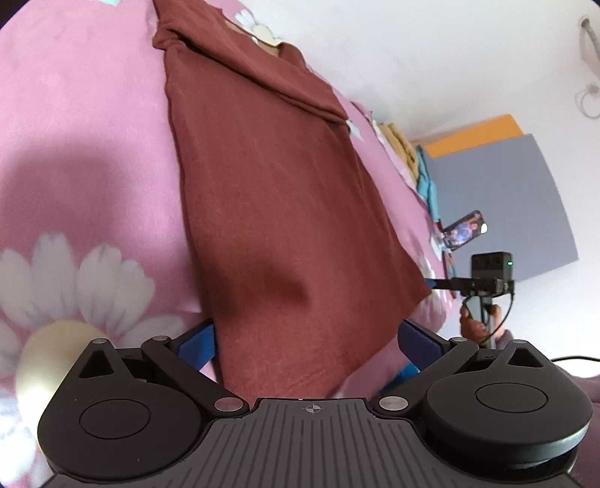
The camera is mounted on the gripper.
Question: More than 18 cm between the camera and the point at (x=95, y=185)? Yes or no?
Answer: No

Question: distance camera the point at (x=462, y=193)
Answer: 100.5 cm

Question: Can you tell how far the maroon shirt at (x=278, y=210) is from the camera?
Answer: 24.1 cm

